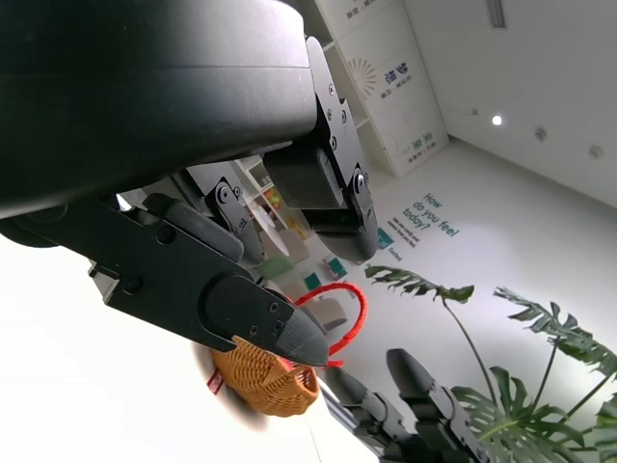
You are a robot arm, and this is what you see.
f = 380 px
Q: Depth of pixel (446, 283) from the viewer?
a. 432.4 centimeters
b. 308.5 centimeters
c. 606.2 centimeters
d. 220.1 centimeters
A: b
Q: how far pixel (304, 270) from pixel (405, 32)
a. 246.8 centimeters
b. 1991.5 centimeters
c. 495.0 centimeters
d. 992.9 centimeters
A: a
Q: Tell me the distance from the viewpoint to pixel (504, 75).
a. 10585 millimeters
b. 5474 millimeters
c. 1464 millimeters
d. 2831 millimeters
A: d
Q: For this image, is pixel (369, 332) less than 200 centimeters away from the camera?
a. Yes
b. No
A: b
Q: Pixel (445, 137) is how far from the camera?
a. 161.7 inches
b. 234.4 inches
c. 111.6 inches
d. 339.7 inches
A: a
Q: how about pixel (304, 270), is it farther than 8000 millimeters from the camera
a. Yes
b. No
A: b
